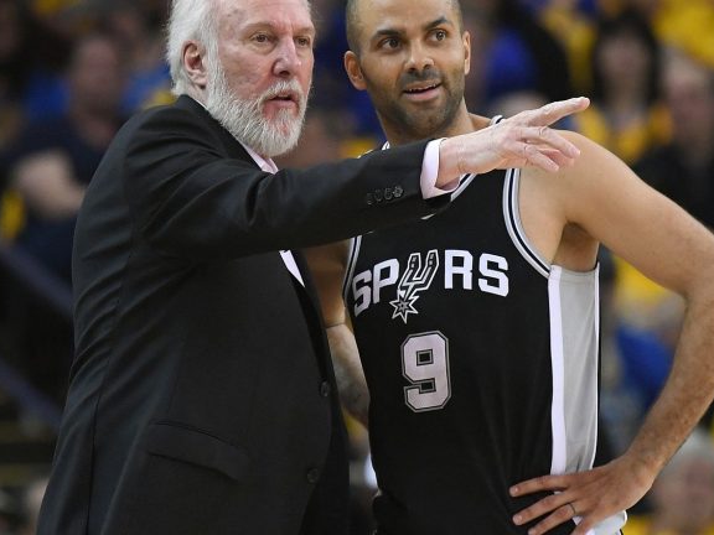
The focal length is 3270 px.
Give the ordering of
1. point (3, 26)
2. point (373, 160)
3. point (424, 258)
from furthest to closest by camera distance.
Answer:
point (3, 26) > point (424, 258) > point (373, 160)

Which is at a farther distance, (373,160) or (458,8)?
(458,8)

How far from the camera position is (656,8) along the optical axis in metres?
22.0

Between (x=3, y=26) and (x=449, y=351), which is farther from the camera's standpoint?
(x=3, y=26)

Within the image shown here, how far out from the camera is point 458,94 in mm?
8592

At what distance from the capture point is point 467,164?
6900mm

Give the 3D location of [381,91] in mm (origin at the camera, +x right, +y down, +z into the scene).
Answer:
(64, -468, 8656)

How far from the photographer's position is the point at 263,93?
26.0 feet

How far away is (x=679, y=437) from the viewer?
27.5 ft

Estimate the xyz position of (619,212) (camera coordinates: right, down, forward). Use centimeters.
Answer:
(65, -14, 806)

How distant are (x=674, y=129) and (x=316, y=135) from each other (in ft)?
8.97

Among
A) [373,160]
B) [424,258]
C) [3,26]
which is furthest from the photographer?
[3,26]

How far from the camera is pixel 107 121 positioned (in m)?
18.0

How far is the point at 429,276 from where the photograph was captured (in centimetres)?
830

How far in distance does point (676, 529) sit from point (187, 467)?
6515 mm

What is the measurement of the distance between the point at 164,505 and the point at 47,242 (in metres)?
10.2

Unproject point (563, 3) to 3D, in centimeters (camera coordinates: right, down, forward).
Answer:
(142, -182, 2250)

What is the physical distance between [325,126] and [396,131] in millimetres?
8758

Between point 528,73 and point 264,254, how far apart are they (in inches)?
487

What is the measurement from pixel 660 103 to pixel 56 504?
12.8 m

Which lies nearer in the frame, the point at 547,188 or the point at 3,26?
the point at 547,188

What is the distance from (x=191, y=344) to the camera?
7453 millimetres

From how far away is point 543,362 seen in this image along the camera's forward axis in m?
8.19
